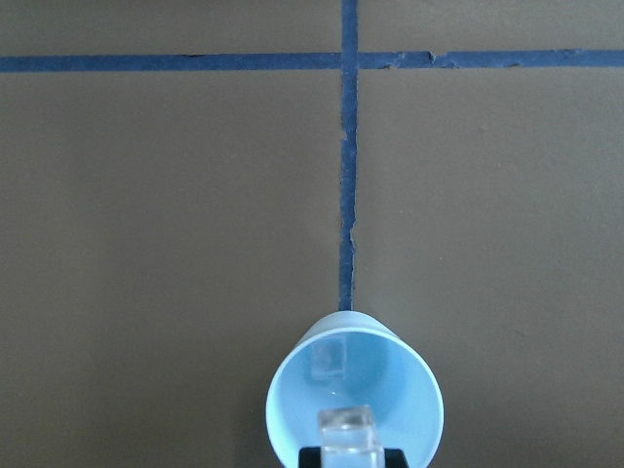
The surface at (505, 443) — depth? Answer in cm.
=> Around 27.5 centimetres
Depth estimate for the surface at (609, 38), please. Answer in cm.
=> Around 26.2 centimetres
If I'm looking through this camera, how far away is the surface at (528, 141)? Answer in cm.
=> Around 26.6 centimetres
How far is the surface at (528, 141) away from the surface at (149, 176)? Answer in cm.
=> Around 22.9 centimetres
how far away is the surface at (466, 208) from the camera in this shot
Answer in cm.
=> Around 27.0 centimetres
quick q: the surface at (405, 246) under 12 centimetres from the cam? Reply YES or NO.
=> NO
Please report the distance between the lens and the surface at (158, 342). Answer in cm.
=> Around 28.1 centimetres
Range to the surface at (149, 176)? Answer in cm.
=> Around 27.6 centimetres
